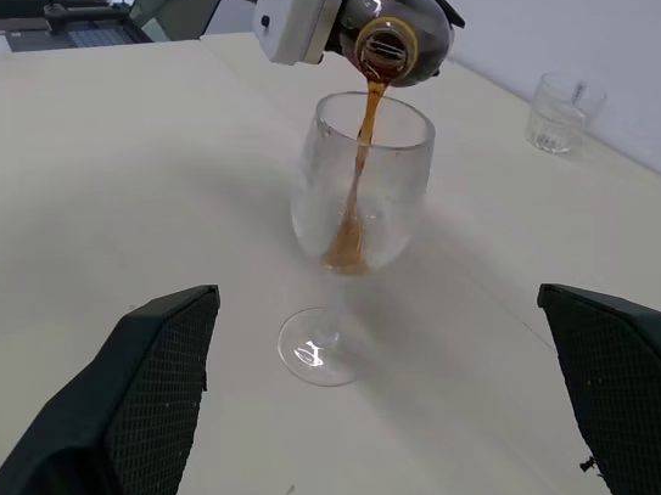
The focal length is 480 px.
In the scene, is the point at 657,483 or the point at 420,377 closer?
the point at 657,483

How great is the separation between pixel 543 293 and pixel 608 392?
28 millimetres

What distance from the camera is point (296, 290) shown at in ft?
1.246

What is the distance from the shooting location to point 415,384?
330 mm

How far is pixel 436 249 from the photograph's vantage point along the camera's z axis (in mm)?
447

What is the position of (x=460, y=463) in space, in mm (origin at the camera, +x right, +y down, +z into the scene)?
(79, 132, 290)

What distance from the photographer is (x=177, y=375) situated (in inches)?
3.07

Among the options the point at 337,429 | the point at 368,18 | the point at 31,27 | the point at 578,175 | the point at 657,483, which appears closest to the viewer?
the point at 657,483

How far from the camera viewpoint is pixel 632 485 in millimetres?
72

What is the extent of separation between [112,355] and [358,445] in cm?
25.2

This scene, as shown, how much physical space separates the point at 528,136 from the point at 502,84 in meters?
0.169

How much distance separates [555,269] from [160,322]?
0.446 meters

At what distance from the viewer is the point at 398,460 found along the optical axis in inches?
11.31

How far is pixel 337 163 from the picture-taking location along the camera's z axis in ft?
0.687

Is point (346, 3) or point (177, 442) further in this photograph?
point (346, 3)

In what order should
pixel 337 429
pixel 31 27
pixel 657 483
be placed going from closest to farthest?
pixel 657 483 → pixel 337 429 → pixel 31 27

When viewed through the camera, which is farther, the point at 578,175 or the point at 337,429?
the point at 578,175

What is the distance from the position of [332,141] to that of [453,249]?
0.275 m

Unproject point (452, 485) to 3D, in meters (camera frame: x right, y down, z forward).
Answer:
(0.071, 0.140, 0.279)

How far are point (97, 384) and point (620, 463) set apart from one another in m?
0.079

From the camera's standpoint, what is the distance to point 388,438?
0.298 meters

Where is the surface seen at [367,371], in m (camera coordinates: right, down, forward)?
(0.025, 0.086, 0.333)

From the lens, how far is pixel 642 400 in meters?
0.070
